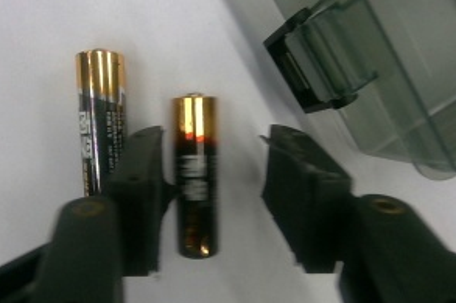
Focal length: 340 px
To grasp the AA battery at 100,64, the gripper must open about 12 millimetres.
Tip to tip, the AA battery at 100,64 measures about 39 millimetres.
The z-distance from the camera to the AA battery at 100,64 is 95 millimetres.
